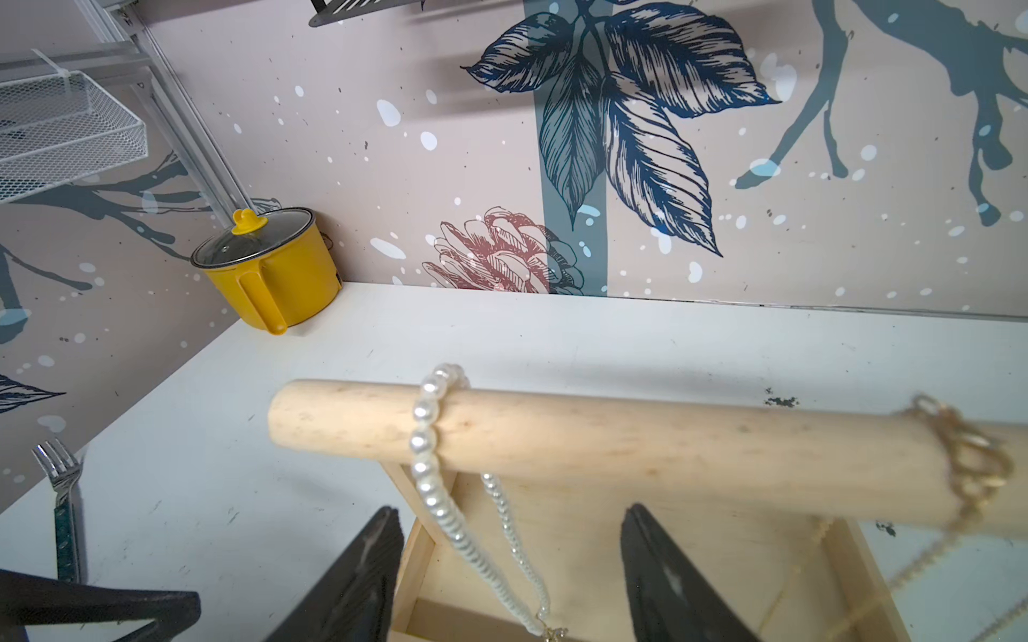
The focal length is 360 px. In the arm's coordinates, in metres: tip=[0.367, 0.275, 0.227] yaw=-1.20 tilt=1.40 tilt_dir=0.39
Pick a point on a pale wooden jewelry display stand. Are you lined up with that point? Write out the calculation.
Pale wooden jewelry display stand: at (737, 475)
Where the gripper would land if it went straight down: (513, 522)
Error right in the image ~ 0.047 m
Error up in the image ~ -0.010 m, after correcting for the viewing angle (in raw pixels, the point is above the landing spot)
Image right, in the arm's axes = (cos(yaw), sin(yaw)) = (cos(-1.20), sin(-1.20)) = (0.362, -0.932)
Image up, in the arm's axes = (-sin(yaw), cos(yaw)) = (0.932, 0.362)
Move = error right * image right + error up * image up = 0.047 * (0.362, -0.932) + (-0.010) * (0.932, 0.362) = (0.008, -0.047) m
New position = tip + move = (0.367, 0.275) + (0.008, -0.047) = (0.375, 0.228) m
Length of the move = sqrt(0.008**2 + (-0.047)**2) = 0.048 m
Lined up (within 0.02 m)? 0.048 >= 0.02, so no
